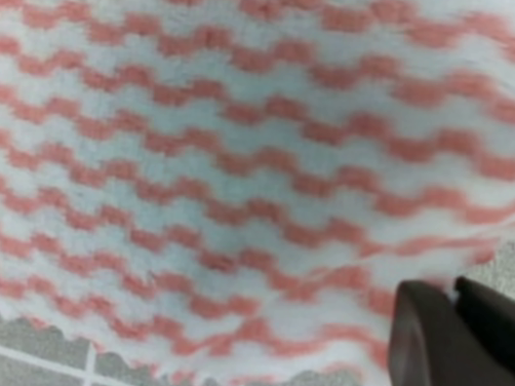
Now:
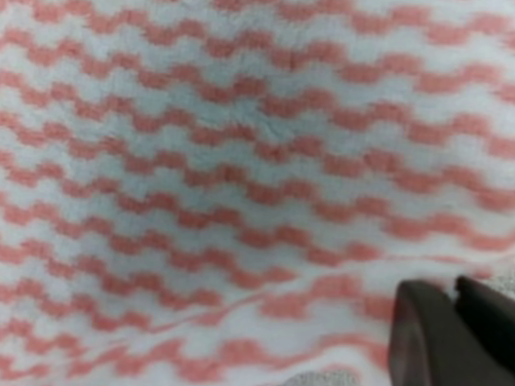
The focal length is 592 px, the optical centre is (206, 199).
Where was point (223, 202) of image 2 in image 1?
[205, 72]
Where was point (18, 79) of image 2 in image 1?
out of view
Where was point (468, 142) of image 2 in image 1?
out of view
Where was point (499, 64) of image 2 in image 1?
out of view
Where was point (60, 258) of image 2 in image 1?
[23, 148]
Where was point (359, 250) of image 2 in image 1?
[364, 121]
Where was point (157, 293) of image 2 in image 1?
[133, 183]
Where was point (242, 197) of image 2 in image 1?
[226, 65]
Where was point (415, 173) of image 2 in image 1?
[432, 22]
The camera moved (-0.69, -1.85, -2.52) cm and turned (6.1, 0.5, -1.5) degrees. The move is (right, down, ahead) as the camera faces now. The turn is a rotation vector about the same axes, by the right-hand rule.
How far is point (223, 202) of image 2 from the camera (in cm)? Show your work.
In image 1: (205, 72)
Lens distortion: small
Corrected for the turn = (205, 72) rotated by (-6.1, -0.5, 1.5) degrees = (202, 137)
Disparity in y = 137 - 202 = -65 px
Pixels from centre = 137 - 199 = -62 px
Depth = (focal length × move down - pixels from centre × move ahead) / disparity = (592 × (-1.85) - (-62) × (-2.52)) / (-65) = (-1095.2 - 156.24) / (-65) = -1251.44 / (-65) = 19.3 cm
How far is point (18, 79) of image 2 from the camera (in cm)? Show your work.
In image 1: out of view, so can't triangulate
Depth by eye ≈ 21.3 cm
